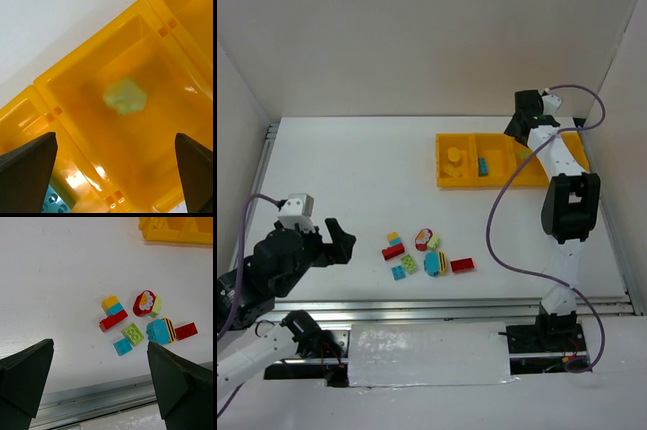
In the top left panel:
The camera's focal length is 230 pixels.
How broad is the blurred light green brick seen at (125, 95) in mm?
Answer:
44 mm
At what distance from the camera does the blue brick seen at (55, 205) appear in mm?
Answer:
261 mm
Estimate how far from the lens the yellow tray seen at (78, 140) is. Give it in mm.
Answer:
198 mm
